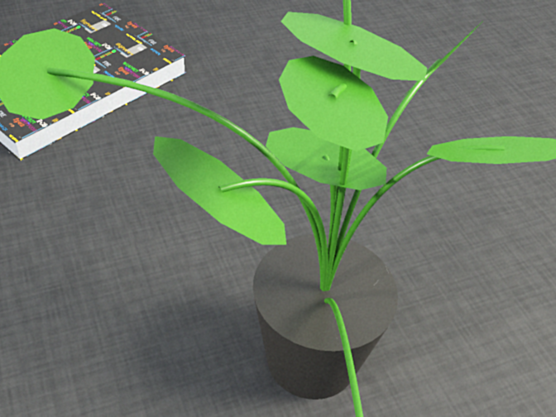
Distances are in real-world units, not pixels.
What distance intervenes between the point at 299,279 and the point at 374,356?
4.68 inches

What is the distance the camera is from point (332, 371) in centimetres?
51.0

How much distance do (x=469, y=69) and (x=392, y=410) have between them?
0.49 m

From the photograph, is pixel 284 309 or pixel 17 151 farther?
pixel 17 151

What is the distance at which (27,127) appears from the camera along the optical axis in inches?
28.25

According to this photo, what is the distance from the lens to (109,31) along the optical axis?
0.85m

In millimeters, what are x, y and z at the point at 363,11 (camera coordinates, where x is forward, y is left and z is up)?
(966, -117, 269)

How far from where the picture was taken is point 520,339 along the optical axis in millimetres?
610

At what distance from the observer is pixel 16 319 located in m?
0.59

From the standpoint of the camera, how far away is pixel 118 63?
0.80 metres

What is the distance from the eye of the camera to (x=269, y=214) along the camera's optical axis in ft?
1.27

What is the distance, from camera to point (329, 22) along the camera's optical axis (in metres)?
0.38

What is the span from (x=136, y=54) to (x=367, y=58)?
0.53 metres

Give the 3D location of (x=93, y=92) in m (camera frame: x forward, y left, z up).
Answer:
(0.765, 0.198, 0.125)

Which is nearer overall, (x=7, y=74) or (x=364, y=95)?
(x=364, y=95)

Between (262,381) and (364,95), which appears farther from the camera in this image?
(262,381)

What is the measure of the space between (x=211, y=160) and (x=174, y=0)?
0.62m
